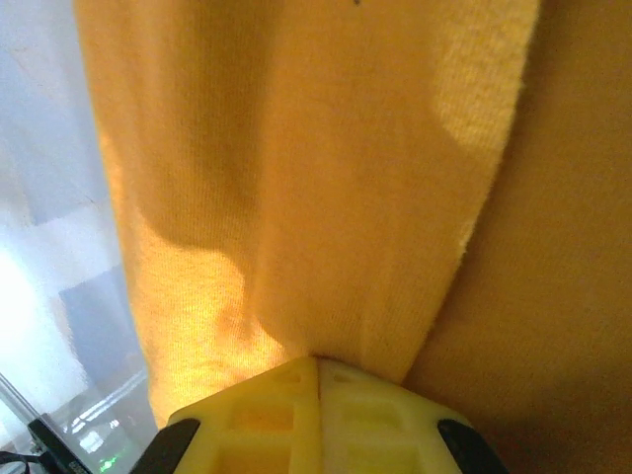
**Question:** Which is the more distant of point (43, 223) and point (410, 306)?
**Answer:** point (43, 223)

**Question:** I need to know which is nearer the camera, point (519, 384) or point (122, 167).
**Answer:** point (519, 384)

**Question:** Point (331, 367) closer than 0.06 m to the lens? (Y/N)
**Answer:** N

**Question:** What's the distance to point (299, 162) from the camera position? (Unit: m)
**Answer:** 0.074 m

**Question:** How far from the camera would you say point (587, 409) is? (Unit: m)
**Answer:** 0.062 m

